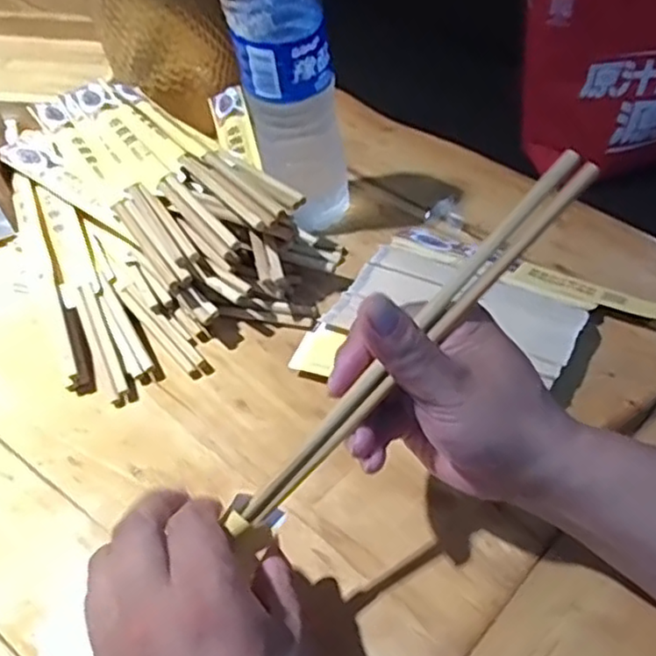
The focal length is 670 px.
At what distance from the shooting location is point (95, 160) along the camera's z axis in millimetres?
533

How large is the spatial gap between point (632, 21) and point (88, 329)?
81.3 centimetres

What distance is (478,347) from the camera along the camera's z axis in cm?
29.8

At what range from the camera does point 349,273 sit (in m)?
0.517

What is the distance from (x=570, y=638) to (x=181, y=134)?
43.5 cm

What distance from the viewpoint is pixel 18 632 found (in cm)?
36.5

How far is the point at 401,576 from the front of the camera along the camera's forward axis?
35.8cm

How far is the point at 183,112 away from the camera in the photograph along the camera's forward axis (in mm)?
609

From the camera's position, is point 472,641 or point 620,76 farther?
point 620,76

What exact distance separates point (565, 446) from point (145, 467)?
10.23 inches

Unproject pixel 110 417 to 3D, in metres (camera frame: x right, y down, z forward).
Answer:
(-0.143, 0.060, 0.456)

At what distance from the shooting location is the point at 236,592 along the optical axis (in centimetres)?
26.0

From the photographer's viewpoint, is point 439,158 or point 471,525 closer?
point 471,525

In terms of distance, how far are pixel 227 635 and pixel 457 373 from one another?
14.0cm

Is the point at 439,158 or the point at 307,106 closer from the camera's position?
the point at 307,106

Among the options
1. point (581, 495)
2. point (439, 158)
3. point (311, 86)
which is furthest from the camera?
point (439, 158)

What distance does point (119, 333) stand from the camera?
0.479 meters

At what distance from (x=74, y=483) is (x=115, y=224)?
18.4 centimetres

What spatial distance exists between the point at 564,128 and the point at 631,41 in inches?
5.35

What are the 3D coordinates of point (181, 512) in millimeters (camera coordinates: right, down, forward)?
(-62, 80, 288)

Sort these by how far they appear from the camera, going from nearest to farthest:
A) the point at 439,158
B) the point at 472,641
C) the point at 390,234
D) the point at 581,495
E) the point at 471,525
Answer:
the point at 581,495, the point at 472,641, the point at 471,525, the point at 390,234, the point at 439,158

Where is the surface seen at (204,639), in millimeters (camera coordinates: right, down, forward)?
(-46, 117, 246)

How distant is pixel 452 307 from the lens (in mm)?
310
